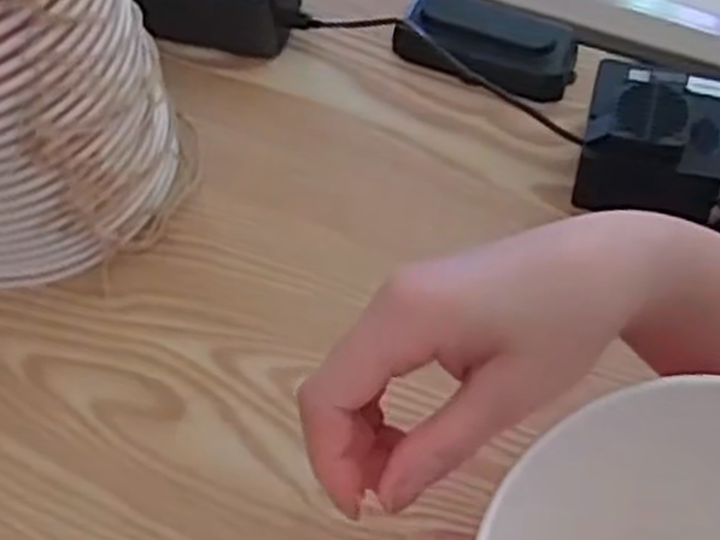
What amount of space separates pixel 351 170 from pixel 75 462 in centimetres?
21.8

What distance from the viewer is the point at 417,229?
53.3 cm

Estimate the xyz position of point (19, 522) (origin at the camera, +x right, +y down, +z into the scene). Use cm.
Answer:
(-15.8, 11.9, 45.2)

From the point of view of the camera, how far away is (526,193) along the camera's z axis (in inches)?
21.46

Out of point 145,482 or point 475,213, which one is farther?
point 475,213

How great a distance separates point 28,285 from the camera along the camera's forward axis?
1.719 ft

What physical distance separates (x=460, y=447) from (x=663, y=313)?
0.090 m

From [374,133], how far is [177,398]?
194 millimetres

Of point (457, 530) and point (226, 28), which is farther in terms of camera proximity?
point (226, 28)

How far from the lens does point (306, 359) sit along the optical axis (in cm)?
49.3

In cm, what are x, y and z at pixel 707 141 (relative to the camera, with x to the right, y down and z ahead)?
(18.4, -6.7, 50.4)

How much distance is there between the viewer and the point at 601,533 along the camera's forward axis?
1.369 ft

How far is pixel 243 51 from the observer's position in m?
0.606

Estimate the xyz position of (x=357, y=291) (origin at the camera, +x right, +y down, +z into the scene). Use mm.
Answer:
(0, 12, 510)

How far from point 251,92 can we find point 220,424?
8.51 inches

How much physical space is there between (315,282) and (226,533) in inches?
5.55

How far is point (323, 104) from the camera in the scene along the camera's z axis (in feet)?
1.923

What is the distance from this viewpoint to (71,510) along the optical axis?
1.491 feet

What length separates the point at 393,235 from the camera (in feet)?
1.738

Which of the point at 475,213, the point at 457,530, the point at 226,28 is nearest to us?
the point at 457,530

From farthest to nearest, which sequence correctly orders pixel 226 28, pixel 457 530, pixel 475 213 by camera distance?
pixel 226 28
pixel 475 213
pixel 457 530

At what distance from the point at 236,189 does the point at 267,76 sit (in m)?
0.084
